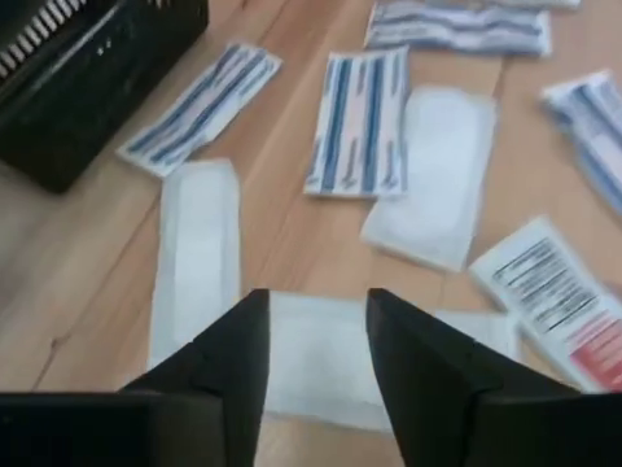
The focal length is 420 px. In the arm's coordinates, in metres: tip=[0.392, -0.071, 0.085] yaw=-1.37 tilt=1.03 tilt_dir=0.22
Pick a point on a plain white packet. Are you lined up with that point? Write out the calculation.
Plain white packet: at (318, 357)
Spot straight below the gripper: (317, 370)
Error right in the image ≈ 0.001 m
Error up in the image ≈ 0.005 m
Image right, in the arm's axes = (cos(yaw), sin(yaw)) = (cos(-1.37), sin(-1.37)) = (0.199, -0.980)
Image up, in the arm's axes = (-sin(yaw), cos(yaw)) = (0.980, 0.199)
Move = error right × image right + error up × image up = 0.001 × (0.199, -0.980) + 0.005 × (0.980, 0.199) = (0.005, 0.000) m
New position = tip + move = (0.392, -0.071) + (0.005, 0.000) = (0.397, -0.071) m
Distance to move = √(0.005² + 0.000²) = 0.005 m
Lined up (within 0.02 m)? 0.005 < 0.02, so yes
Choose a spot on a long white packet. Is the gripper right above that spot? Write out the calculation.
Long white packet: at (195, 253)
Spot straight below the gripper: (317, 370)
Error right in the image ≈ -0.047 m
Error up in the image ≈ 0.048 m
Image right, in the arm's axes = (cos(yaw), sin(yaw)) = (cos(-1.37), sin(-1.37)) = (0.199, -0.980)
Image up, in the arm's axes = (-sin(yaw), cos(yaw)) = (0.980, 0.199)
Move = error right × image right + error up × image up = -0.047 × (0.199, -0.980) + 0.048 × (0.980, 0.199) = (0.038, 0.056) m
New position = tip + move = (0.392, -0.071) + (0.038, 0.056) = (0.430, -0.015) m
Distance to move = √(0.038² + 0.056²) = 0.068 m
Lined up (within 0.02 m)? 0.068 ≥ 0.02, so no
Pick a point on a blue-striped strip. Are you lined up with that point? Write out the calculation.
Blue-striped strip: at (205, 107)
Spot straight below the gripper: (317, 370)
Error right in the image ≈ -0.050 m
Error up in the image ≈ 0.130 m
Image right, in the arm's axes = (cos(yaw), sin(yaw)) = (cos(-1.37), sin(-1.37)) = (0.199, -0.980)
Image up, in the arm's axes = (-sin(yaw), cos(yaw)) = (0.980, 0.199)
Move = error right × image right + error up × image up = -0.050 × (0.199, -0.980) + 0.130 × (0.980, 0.199) = (0.117, 0.075) m
New position = tip + move = (0.392, -0.071) + (0.117, 0.075) = (0.509, 0.004) m
Distance to move = √(0.117² + 0.075²) = 0.139 m
Lined up (within 0.02 m)? 0.139 ≥ 0.02, so no
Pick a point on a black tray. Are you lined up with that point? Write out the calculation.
Black tray: at (73, 78)
Spot straight below the gripper: (317, 370)
Error right in the image ≈ -0.096 m
Error up in the image ≈ 0.102 m
Image right, in the arm's axes = (cos(yaw), sin(yaw)) = (cos(-1.37), sin(-1.37)) = (0.199, -0.980)
Image up, in the arm's axes = (-sin(yaw), cos(yaw)) = (0.980, 0.199)
Move = error right × image right + error up × image up = -0.096 × (0.199, -0.980) + 0.102 × (0.980, 0.199) = (0.081, 0.114) m
New position = tip + move = (0.392, -0.071) + (0.081, 0.114) = (0.473, 0.043) m
Distance to move = √(0.081² + 0.114²) = 0.140 m
Lined up (within 0.02 m)? 0.140 ≥ 0.02, so no
